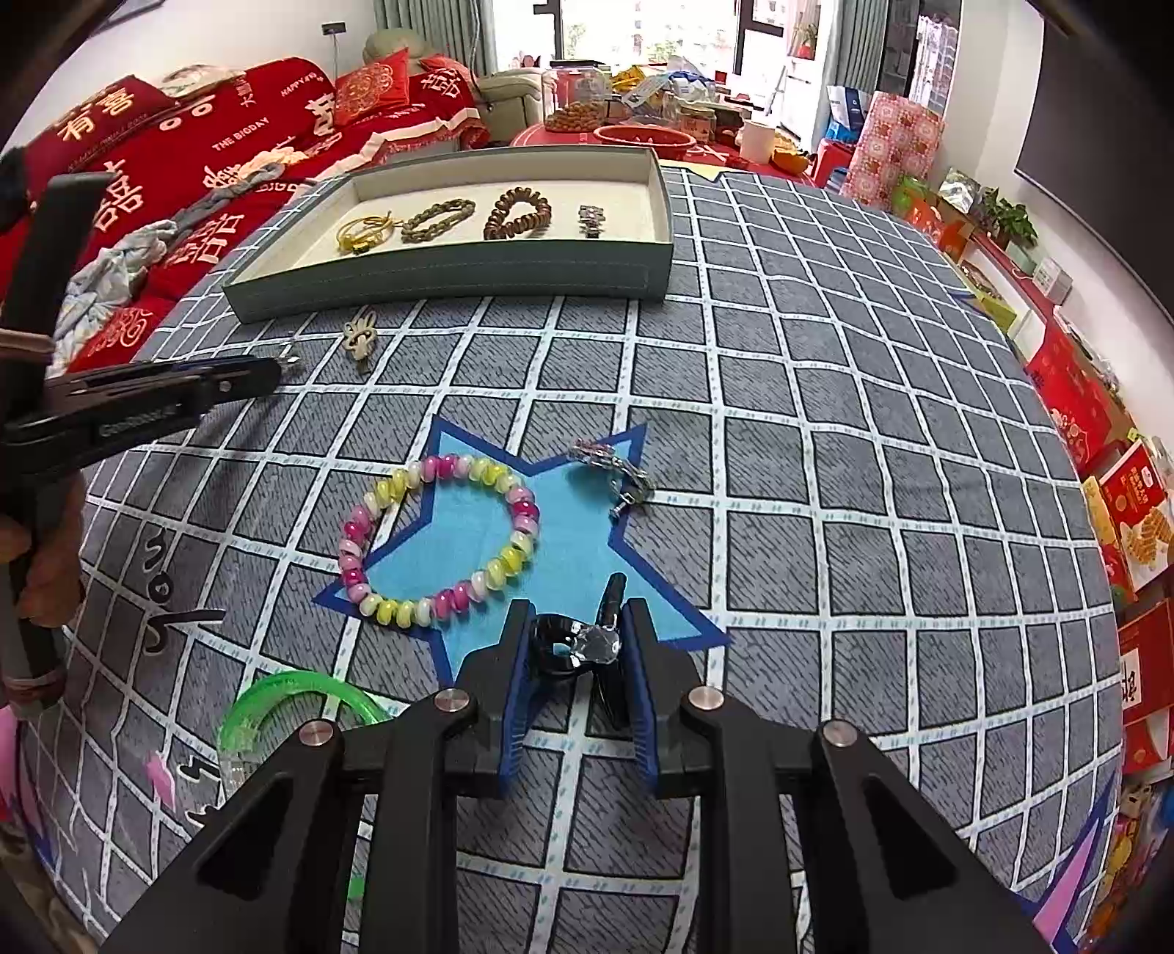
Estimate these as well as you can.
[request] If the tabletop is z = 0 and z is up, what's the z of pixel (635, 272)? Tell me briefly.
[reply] It's 1.7cm up.
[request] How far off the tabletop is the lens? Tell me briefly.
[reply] It's 13.7cm up.
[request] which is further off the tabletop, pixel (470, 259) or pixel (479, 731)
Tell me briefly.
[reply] Pixel (479, 731) is higher.
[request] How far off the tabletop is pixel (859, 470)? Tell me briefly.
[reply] It's 0.0cm up.
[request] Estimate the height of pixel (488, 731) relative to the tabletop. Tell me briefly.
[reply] It's 5.9cm up.
